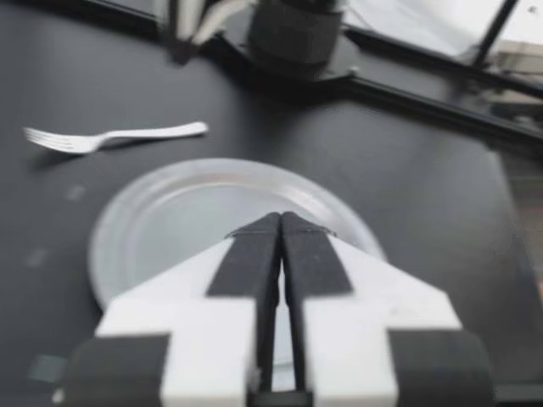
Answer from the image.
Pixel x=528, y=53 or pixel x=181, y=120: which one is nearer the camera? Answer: It's pixel x=181, y=120.
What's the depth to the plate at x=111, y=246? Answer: Approximately 43.8 cm.
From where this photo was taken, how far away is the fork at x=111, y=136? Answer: 54.7 cm.
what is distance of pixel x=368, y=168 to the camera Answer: Depth: 63.6 cm.
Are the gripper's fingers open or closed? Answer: The gripper's fingers are closed, or very nearly so.
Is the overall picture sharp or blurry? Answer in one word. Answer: Blurry
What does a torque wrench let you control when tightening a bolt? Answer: It lets you control how much turning force is applied to the bolt.
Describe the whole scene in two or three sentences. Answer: A black and white gripper reaches in from the bottom of the view over a dark tabletop. Beneath it lies a round, grey plate, with a pale fork to its upper left. Dark equipment and a rail run along the far edge of the table.
